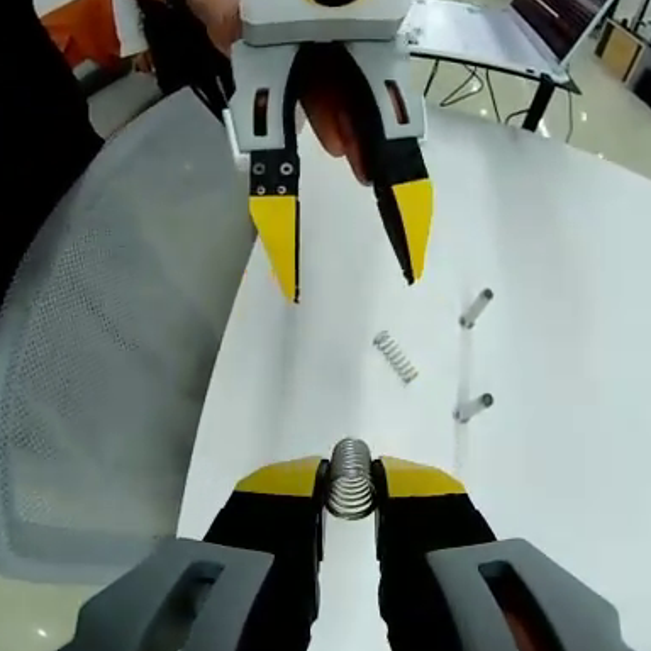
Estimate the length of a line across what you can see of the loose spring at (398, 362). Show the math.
Physical size ≈ 5.3 cm
Edge pixels: (377, 334), (412, 379)
Size in the image = √((412 - 377)² + (379 - 334)²) = 57 px
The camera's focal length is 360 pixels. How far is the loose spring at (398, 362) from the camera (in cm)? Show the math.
Depth = focal length · physical size / size in the image = 360 · 5.3 / 57 = 33.5 cm
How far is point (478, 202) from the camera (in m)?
0.429
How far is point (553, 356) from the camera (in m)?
0.329
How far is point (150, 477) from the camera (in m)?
0.273
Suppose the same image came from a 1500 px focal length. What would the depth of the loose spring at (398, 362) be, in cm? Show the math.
Depth = focal length · physical size / size in the image = 1500 · 5.3 / 57 = 139.5 cm
